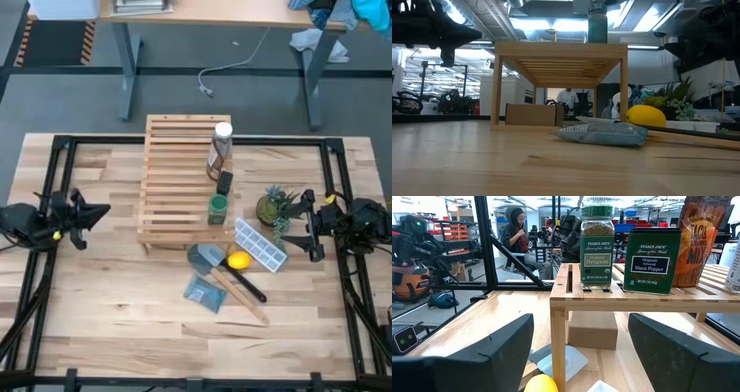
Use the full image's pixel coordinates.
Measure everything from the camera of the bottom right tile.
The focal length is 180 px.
Does the extended centerline of the gripper come within 40 mm of the tin located at column 652, row 258? True or false? Answer: false
Estimate the sideways and vertical offset of the packet located at column 699, row 240 from the gripper's line of sight. Answer: right 174 mm; up 40 mm
I want to know the distance between the gripper fingertips and the jar located at column 596, row 245. Answer: 142 mm
what's the forward distance to the tin located at column 652, row 258 from the fingertips along the gripper's axis Answer: 129 mm
how much further does the gripper need to advance to be level with the packet located at column 699, row 240 Answer: 155 mm
